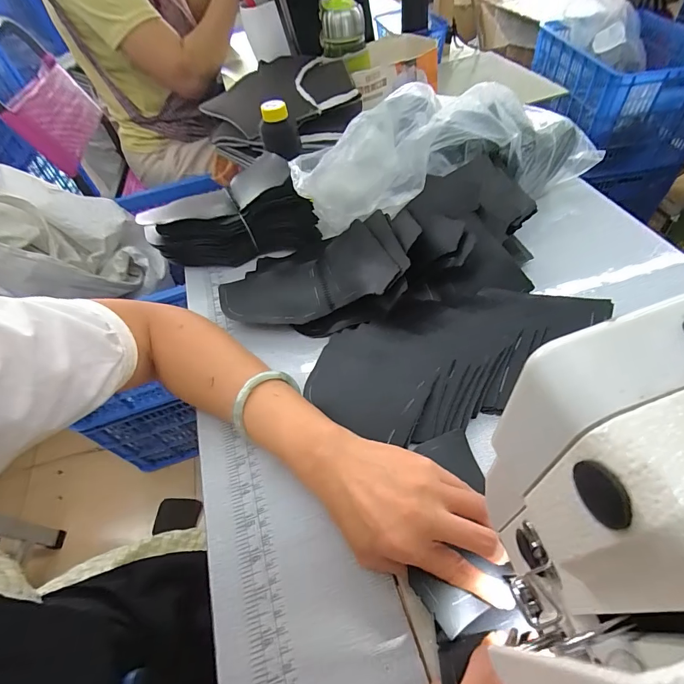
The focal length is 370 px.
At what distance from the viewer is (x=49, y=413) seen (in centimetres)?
25.1

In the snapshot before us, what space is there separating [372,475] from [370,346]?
0.459 ft

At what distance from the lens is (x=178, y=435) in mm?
1003

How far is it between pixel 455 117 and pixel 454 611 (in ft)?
1.321

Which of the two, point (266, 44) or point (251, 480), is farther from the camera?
point (266, 44)

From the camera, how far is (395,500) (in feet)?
0.746

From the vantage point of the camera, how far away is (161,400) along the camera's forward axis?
0.888 metres

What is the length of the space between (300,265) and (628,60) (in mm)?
1581

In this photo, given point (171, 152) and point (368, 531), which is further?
point (171, 152)

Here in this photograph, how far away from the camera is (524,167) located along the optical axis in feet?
1.342

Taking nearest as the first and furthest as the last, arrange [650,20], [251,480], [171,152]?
[251,480]
[171,152]
[650,20]

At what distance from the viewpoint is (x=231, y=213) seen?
43.3cm

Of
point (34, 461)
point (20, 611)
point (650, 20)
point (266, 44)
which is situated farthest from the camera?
point (650, 20)

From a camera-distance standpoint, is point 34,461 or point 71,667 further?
point 34,461

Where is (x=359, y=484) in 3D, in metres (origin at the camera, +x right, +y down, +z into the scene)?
(0.012, 0.096, 0.242)

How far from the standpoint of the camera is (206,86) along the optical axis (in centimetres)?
88.5

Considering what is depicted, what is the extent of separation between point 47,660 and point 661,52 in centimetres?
208.0

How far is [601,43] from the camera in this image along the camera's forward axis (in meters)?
1.281

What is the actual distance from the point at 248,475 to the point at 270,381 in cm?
8.2

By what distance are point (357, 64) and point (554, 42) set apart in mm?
1114

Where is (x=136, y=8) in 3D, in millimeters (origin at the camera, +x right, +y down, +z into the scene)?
(-405, -660, 796)

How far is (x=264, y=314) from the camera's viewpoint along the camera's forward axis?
38.5 cm

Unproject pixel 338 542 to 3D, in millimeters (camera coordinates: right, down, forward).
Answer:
(-2, 149, 266)
